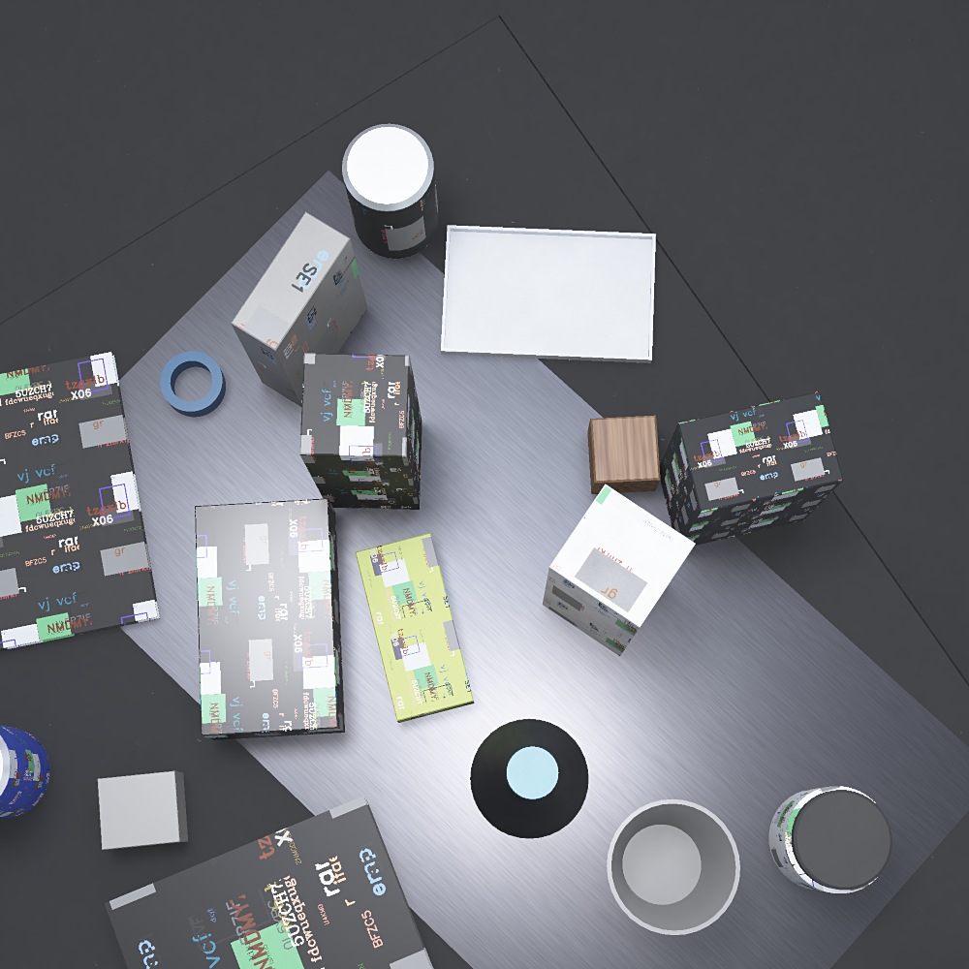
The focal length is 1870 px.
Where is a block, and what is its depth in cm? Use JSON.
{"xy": [142, 810], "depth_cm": 134.3}
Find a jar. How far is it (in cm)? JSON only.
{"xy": [830, 839], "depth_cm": 126.8}
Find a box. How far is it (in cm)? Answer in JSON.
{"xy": [749, 469], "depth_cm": 125.3}
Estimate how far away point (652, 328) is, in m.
1.433
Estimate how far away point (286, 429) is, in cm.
143.2
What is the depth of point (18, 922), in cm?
136.7
